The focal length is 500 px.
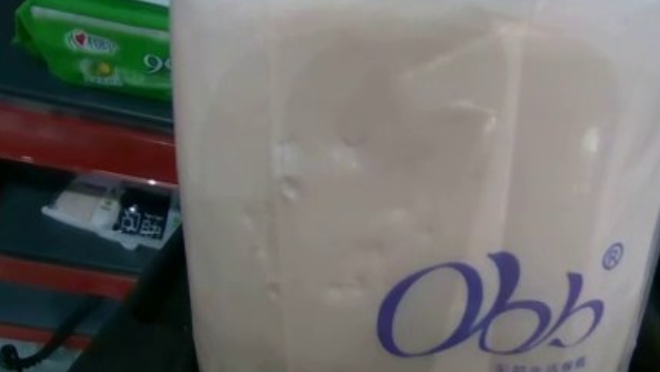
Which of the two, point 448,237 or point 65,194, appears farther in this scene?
point 65,194

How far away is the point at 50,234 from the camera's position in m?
0.702

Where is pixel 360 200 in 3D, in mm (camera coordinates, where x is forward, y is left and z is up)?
(64, -4, -2)

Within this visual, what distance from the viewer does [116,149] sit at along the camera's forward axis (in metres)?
0.335

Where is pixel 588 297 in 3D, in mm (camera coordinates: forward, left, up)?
(68, -37, -16)

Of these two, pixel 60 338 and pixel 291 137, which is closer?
pixel 291 137

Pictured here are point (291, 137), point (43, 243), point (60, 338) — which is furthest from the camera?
point (60, 338)

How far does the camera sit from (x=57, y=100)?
322 millimetres

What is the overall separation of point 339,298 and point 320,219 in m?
0.012

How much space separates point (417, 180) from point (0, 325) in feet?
3.820

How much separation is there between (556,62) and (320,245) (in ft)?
0.121

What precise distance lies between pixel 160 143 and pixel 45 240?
0.473 m

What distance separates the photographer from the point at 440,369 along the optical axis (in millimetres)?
72

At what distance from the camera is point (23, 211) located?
0.709 metres

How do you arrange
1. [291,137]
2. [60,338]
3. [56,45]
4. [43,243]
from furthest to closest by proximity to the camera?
[60,338]
[43,243]
[56,45]
[291,137]

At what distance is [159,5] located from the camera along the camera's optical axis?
11.05 inches

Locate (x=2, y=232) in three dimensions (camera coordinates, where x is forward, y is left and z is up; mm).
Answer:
(696, 438, -63)

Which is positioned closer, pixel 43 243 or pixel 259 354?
pixel 259 354

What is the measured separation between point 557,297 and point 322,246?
3.4 centimetres

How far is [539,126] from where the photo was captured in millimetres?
60

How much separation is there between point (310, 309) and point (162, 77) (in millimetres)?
273

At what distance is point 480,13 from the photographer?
5.6 cm

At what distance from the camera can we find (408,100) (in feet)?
0.194
